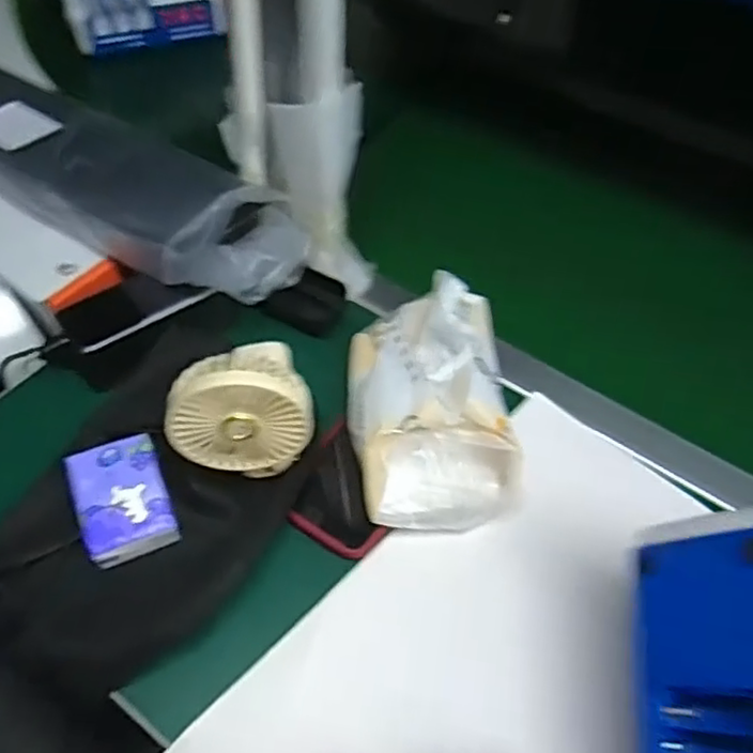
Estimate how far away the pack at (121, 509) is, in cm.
46.2
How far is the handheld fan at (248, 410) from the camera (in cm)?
45.4
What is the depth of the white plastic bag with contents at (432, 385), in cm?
48.4
